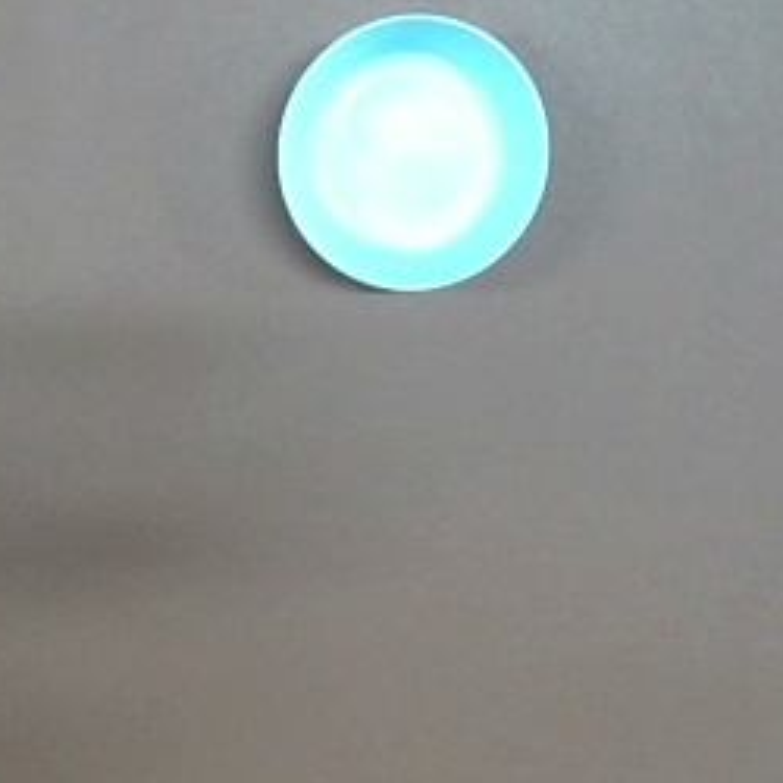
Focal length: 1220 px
The blue bowl near [414, 136] is how far from the camera? The blue bowl near [414, 136] sits 57cm from the camera.
narrower than 5cm, the blue bowl near [414, 136]? No.
